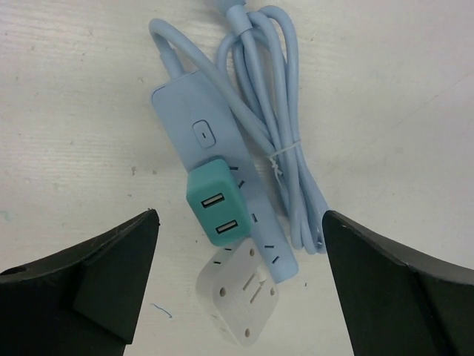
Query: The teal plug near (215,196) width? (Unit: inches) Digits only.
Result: 1.1
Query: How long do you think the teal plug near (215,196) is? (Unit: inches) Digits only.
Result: 1.9
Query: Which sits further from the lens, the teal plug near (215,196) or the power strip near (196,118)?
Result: power strip
